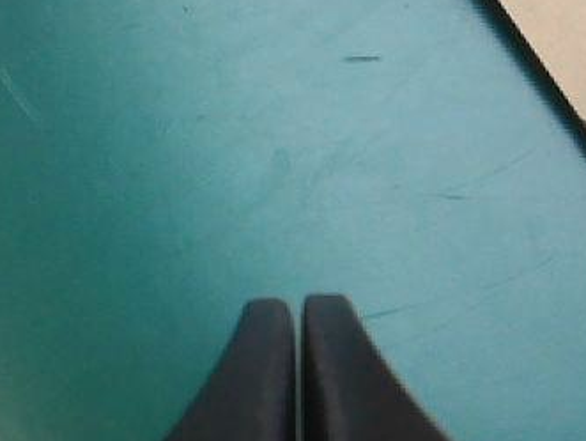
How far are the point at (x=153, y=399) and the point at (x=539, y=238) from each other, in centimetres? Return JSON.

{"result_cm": 9.6}

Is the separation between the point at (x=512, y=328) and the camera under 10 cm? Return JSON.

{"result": false}

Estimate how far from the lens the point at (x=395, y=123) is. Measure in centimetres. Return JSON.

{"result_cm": 21.3}

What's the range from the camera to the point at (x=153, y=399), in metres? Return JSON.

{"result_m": 0.203}

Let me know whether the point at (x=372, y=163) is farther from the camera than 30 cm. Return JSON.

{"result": false}

